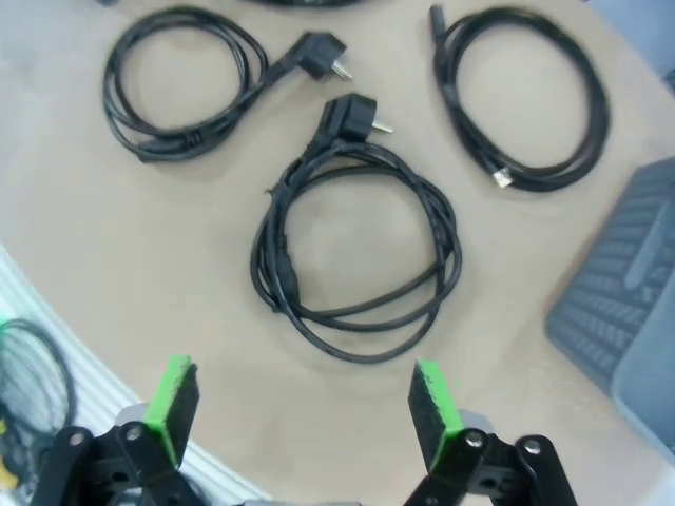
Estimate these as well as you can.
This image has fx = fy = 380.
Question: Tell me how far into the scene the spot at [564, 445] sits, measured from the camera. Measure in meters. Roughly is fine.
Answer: 0.31 m

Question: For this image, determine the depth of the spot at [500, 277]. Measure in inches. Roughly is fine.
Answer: 12 in

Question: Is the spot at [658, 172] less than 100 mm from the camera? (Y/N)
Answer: N

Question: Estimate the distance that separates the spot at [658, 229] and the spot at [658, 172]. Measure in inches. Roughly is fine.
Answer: 3 in

